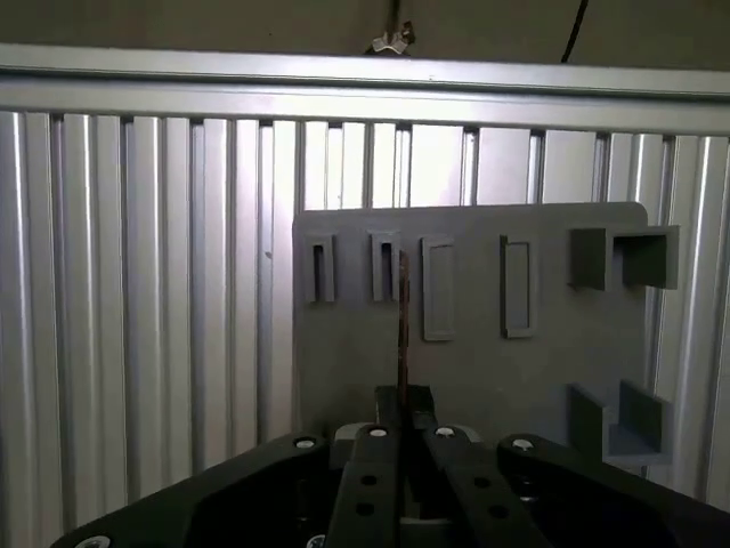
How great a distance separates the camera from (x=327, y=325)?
260 millimetres

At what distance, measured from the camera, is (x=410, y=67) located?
255 millimetres

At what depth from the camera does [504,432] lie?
269 mm

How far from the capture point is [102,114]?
0.845 ft

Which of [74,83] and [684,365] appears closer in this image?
[74,83]

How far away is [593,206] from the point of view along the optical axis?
26.1 cm

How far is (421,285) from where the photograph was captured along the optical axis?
25.4cm

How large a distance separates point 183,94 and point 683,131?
0.29m

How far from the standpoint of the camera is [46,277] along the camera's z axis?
0.860 ft

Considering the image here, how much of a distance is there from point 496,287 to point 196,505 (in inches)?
8.16

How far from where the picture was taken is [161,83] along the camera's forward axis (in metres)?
0.26

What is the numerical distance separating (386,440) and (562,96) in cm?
23.6

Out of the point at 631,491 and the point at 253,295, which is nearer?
the point at 631,491

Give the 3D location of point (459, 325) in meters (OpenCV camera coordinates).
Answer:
(0.054, 0.027, 0.262)

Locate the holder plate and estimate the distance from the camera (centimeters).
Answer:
(479, 377), 26.5 centimeters

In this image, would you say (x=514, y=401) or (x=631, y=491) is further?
(x=514, y=401)

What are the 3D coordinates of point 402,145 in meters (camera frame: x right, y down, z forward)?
(0.021, -0.077, 0.261)

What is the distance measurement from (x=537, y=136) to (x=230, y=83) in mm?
181
